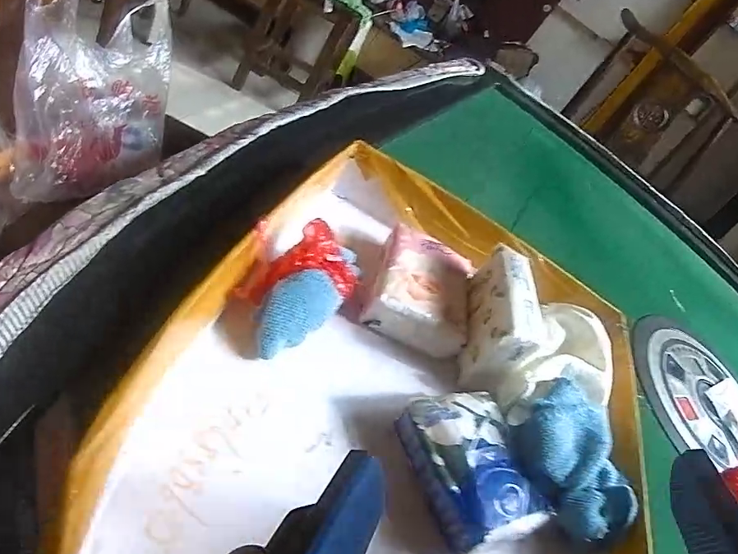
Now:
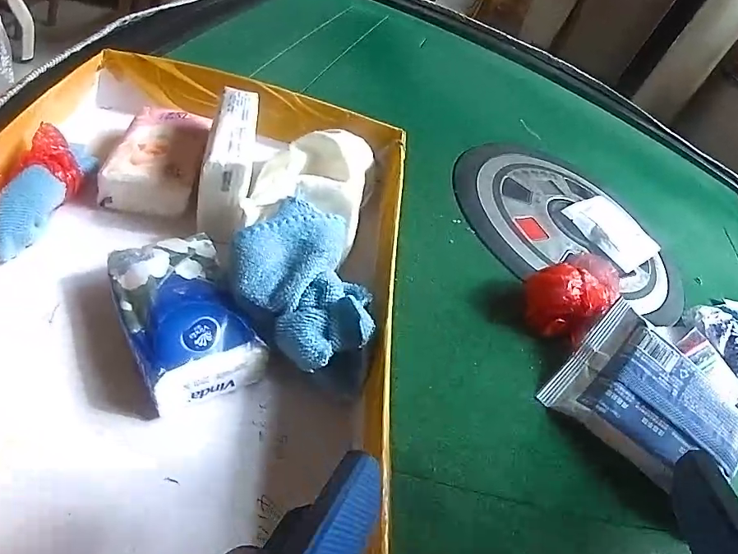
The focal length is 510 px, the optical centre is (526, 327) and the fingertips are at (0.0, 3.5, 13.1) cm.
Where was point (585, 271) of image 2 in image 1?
out of view
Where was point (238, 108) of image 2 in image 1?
[521, 276]
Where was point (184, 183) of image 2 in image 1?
[459, 331]
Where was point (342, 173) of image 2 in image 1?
[599, 361]
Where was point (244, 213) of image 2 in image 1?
[527, 384]
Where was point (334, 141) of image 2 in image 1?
[590, 326]
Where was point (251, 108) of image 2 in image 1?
[528, 277]
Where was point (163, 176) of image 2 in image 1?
[442, 319]
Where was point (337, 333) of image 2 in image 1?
[610, 513]
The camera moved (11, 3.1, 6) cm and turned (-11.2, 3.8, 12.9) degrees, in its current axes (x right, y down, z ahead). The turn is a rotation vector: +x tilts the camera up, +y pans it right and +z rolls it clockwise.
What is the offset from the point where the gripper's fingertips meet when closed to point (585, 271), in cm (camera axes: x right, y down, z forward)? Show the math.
Same point in image 1: out of view, so can't triangulate
Depth by eye ≈ 30.4 cm
Right of the camera = (x - centre x) * depth / focal length = (585 - 526) * 30.4 / 510 = 3.5 cm
Down from the camera = (y - centre y) * depth / focal length = (271 - 327) * 30.4 / 510 = -3.3 cm
Offset = (right, down, depth) - fingertips = (3.5, -3.3, 30.4) - (0.0, 3.5, 13.1) = (3.5, -6.8, 17.3) cm
Between the fingers? no
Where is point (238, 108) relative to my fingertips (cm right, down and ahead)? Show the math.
Same point in image 1: (521, 276)
Lens distortion: too large to triangulate
Depth by eye ≈ 20.8 cm
Right of the camera ≈ -14.4 cm
Down from the camera ≈ -10.9 cm
Offset = (right, down, depth) - fingertips = (-14.4, -10.9, 20.8) - (0.0, 3.5, 13.1) = (-14.4, -14.4, 7.7) cm
Between the fingers? no
